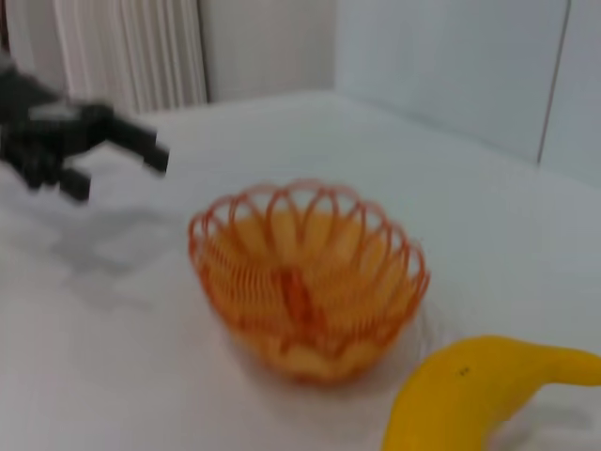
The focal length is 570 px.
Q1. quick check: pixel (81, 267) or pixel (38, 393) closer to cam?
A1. pixel (38, 393)

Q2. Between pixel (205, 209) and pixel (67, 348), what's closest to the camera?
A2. pixel (67, 348)

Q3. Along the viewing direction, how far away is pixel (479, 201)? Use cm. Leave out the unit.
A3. 49.3

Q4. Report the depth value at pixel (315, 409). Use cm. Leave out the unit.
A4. 27.5

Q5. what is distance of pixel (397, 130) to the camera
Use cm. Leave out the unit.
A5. 69.4

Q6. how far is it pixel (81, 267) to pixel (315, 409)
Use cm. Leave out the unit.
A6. 21.7

